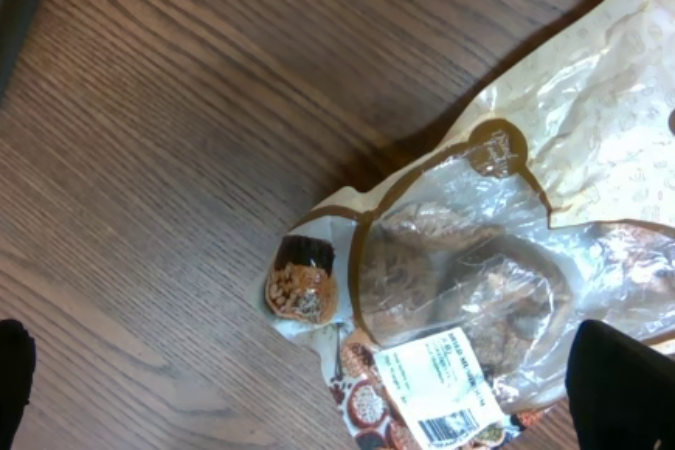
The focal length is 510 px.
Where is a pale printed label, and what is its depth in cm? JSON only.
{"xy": [439, 393], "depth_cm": 20.8}
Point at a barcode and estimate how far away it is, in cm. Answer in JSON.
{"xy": [453, 424], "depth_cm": 20.8}
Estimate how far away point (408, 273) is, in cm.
20.0
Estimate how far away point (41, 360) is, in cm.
28.2
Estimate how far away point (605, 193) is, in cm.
18.0
